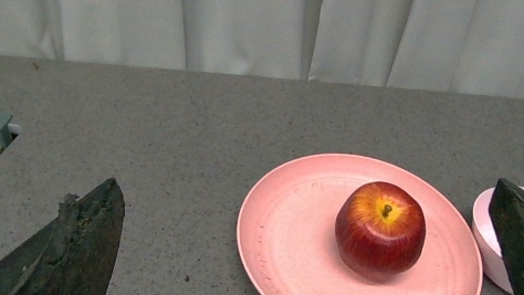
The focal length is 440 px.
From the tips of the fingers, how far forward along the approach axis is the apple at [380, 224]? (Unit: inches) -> 7.7 in.
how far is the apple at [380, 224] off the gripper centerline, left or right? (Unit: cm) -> Right: 9.1 cm.
